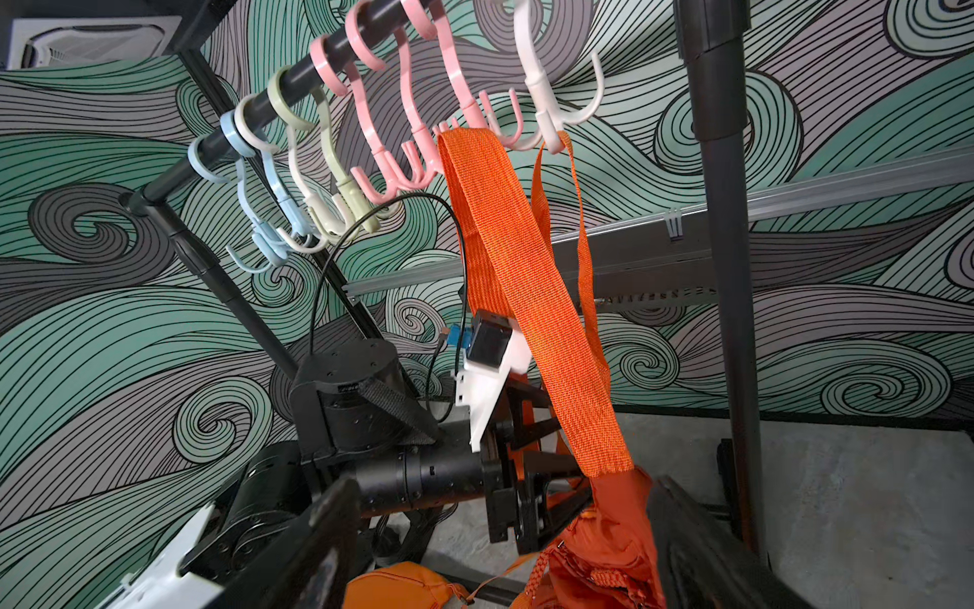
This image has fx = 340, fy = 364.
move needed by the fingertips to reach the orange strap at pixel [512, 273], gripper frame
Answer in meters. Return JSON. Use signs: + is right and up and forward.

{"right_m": 0.008, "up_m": 0.008, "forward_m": 0.132}

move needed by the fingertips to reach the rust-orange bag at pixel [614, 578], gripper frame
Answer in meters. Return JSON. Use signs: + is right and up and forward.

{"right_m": 0.103, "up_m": -0.252, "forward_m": 0.106}

